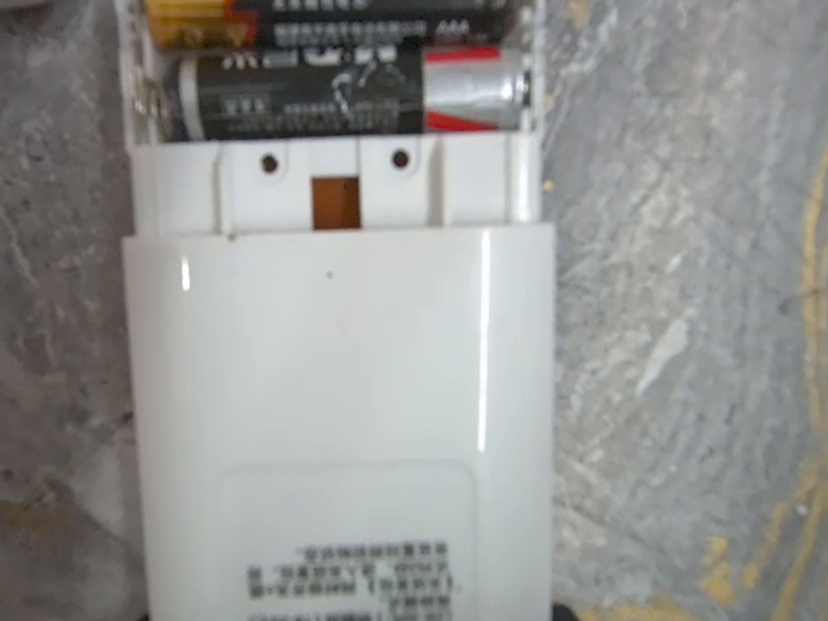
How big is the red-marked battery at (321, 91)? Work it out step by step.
Physical span ≈ 4.2 cm
Endpoints: (171, 97), (528, 85)
Span in pixels = √((528 − 171)² + (97 − 85)²) = 357 px
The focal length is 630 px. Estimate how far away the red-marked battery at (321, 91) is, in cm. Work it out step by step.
Depth = focal length × physical span / span in pixels = 630 × 4.2 / 357 = 7.4 cm
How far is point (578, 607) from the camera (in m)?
0.096
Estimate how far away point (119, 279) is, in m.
0.092
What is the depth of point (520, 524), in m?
0.075
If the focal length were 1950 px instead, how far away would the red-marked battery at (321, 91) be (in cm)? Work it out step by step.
Depth = focal length × physical span / span in pixels = 1950 × 4.2 / 357 = 22.9 cm
